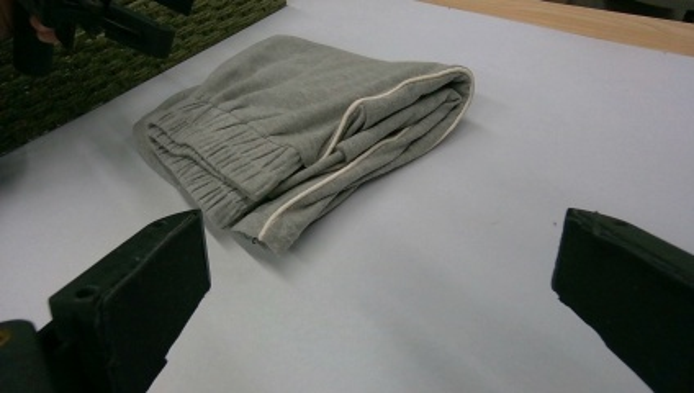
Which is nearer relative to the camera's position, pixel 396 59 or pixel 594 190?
pixel 594 190

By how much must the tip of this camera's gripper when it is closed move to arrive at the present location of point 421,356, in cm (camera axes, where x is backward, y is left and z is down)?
(-5.5, -2.7, 6.9)

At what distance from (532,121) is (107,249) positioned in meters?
0.315

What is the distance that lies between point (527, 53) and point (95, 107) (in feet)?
1.446

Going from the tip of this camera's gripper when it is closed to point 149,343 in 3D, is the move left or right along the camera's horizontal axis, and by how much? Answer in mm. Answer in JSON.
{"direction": "left", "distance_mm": 47}

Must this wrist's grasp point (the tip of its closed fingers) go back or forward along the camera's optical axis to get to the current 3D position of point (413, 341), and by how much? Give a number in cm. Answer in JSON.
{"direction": "forward", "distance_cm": 6.0}

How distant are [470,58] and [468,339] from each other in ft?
0.832

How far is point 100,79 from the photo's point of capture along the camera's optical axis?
37.5cm

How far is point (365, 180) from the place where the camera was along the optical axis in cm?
23.7

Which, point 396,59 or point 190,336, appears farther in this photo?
point 396,59

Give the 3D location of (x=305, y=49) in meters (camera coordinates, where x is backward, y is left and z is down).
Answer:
(-0.350, 0.041, -0.144)

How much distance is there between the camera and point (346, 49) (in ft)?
1.218

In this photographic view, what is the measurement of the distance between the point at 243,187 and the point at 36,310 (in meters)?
0.154

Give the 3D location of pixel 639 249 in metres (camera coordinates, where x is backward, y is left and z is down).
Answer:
(-0.068, -0.056, 0.010)

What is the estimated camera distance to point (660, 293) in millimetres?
63

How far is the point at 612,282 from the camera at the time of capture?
7.3 cm

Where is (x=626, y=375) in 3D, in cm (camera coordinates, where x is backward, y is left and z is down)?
(-14.8, -11.7, 7.5)

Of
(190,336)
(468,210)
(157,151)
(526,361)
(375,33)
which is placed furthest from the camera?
(375,33)

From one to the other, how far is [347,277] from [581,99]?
0.719ft

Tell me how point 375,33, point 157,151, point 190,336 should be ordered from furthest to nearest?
point 375,33 → point 157,151 → point 190,336

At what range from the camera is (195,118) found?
276 mm

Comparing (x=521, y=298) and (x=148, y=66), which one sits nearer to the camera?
(x=521, y=298)

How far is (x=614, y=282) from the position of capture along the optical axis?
0.072 meters

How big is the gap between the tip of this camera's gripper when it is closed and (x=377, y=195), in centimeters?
12.5

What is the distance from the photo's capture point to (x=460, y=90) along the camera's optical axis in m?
0.249

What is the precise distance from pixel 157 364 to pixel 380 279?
0.138 m

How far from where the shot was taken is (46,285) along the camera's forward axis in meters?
0.235
